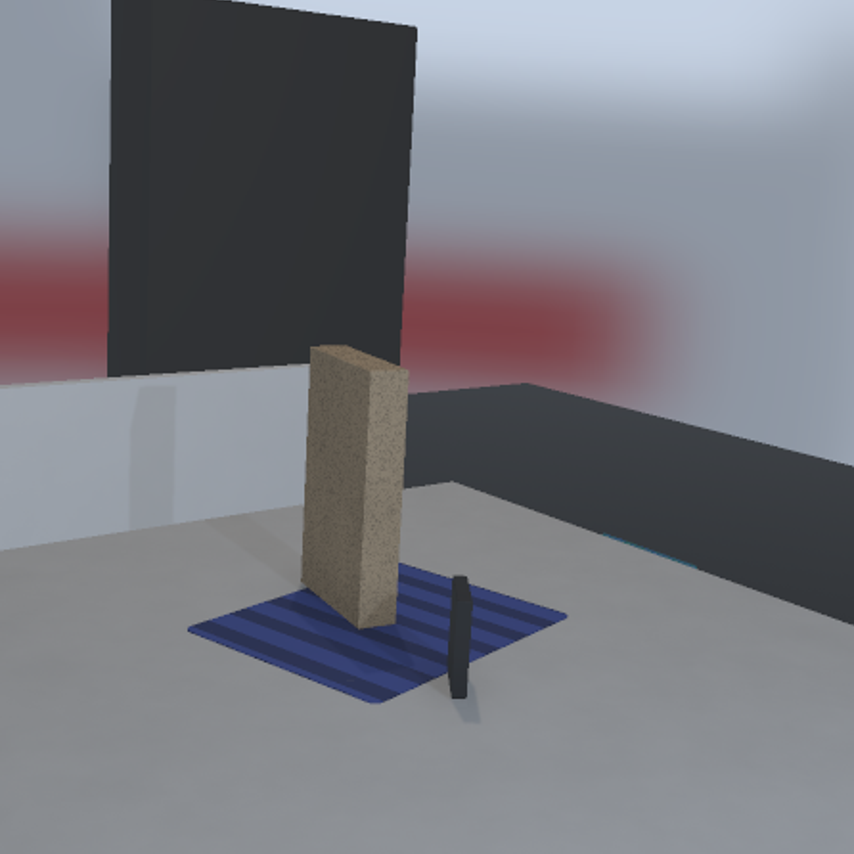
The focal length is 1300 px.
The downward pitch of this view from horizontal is 12°.
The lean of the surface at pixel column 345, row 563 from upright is 0°.
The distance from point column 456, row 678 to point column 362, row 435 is 21.7 centimetres.
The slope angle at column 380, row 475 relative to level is 90°.
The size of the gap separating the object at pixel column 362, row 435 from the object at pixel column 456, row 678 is 9.7 centimetres.
